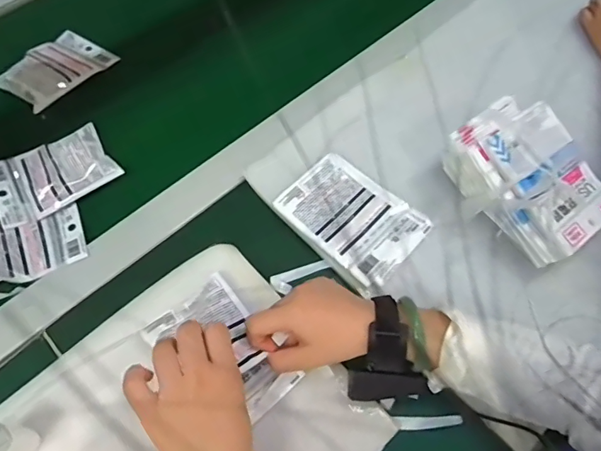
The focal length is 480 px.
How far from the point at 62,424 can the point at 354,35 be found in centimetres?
89.9

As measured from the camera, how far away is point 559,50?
61.5 cm

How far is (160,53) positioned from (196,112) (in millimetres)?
105

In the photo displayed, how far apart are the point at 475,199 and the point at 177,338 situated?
0.336m

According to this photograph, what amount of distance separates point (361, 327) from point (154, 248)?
259 millimetres

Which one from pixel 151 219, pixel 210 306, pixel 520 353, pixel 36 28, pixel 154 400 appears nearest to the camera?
pixel 154 400

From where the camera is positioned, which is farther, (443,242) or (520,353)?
(443,242)

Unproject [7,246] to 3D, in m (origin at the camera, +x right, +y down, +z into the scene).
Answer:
(-0.313, 0.023, 0.520)

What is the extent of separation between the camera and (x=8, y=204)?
0.545m

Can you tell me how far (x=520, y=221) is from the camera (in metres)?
0.484

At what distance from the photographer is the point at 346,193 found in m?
0.542

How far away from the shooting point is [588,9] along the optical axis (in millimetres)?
639

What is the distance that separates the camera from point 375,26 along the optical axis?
0.986 meters

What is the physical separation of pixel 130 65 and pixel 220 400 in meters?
0.600

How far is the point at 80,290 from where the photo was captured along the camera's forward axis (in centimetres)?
51.1

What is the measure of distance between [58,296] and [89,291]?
30mm

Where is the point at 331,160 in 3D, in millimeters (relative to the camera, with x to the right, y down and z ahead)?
(37, -77, 557)

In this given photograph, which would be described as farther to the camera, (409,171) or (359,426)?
(409,171)

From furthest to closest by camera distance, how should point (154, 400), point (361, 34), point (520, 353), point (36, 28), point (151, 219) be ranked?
point (361, 34) → point (36, 28) → point (151, 219) → point (520, 353) → point (154, 400)

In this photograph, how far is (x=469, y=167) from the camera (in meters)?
0.493

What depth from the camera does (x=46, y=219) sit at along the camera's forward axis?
551 millimetres

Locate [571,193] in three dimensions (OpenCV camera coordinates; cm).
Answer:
(28.0, -3.3, 48.2)

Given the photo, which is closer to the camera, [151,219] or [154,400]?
[154,400]
